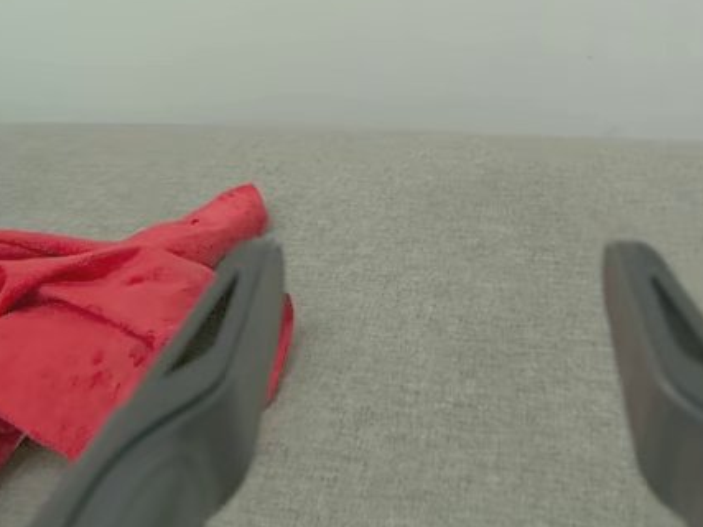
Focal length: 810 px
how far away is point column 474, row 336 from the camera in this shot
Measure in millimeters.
The depth is 314 millimeters.
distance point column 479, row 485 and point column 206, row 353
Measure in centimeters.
Somewhere around 19.2 centimeters.
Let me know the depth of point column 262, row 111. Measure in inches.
Close to 27.5 inches.
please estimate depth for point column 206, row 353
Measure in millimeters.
About 90 millimeters from the camera.
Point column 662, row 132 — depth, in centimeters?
61.5 centimeters, roughly.
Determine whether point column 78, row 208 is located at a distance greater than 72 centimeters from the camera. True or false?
False.
